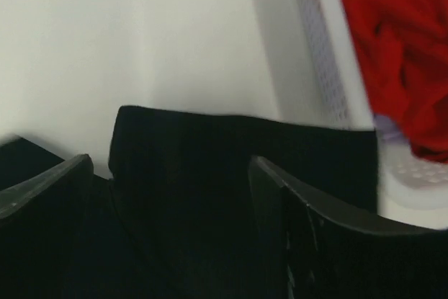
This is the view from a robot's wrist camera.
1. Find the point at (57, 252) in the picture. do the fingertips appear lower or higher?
In the picture, the fingertips appear higher than the point at (57, 252).
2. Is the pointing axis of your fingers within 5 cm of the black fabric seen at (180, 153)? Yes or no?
No
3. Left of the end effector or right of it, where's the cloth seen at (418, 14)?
I'm going with right.
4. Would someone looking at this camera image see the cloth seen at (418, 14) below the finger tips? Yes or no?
No.
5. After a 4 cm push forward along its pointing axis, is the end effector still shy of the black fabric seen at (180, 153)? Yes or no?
Yes
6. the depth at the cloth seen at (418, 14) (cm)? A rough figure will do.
It's 22 cm away.
